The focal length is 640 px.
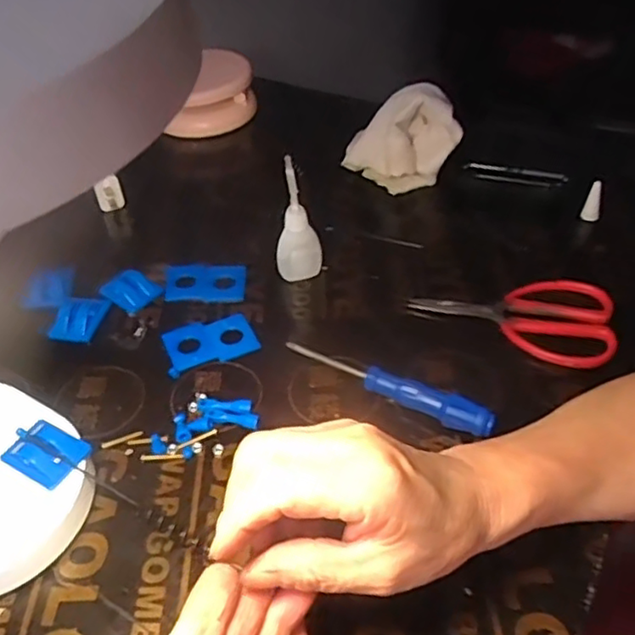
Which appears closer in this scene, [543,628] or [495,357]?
[543,628]

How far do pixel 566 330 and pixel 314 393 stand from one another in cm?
18.9

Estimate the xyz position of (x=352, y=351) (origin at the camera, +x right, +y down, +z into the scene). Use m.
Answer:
(0.026, 0.024, 0.464)

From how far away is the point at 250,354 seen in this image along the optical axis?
0.467 m

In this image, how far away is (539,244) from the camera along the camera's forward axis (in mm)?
545

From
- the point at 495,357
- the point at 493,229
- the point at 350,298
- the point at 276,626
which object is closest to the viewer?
the point at 276,626

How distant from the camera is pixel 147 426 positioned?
426mm

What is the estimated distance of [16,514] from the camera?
14.07 inches

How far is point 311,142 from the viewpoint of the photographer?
0.683 meters

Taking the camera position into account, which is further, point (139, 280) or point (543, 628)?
point (139, 280)

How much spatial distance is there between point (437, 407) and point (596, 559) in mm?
122

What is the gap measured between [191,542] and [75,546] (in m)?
0.071

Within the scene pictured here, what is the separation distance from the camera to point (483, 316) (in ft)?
1.575

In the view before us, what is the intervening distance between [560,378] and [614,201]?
0.726 ft

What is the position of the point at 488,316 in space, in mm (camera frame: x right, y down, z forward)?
(128, -1, 478)

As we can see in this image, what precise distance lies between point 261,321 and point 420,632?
24.9cm

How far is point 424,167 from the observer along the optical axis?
1.951ft

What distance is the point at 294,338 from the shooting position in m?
0.475

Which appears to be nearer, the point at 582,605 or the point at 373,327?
the point at 582,605

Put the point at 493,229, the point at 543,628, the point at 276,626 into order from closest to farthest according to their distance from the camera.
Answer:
the point at 276,626 < the point at 543,628 < the point at 493,229

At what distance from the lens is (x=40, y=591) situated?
13.76 inches

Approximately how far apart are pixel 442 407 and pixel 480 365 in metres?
0.064

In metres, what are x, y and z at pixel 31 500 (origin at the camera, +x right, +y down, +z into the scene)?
(-0.162, 0.104, 0.362)
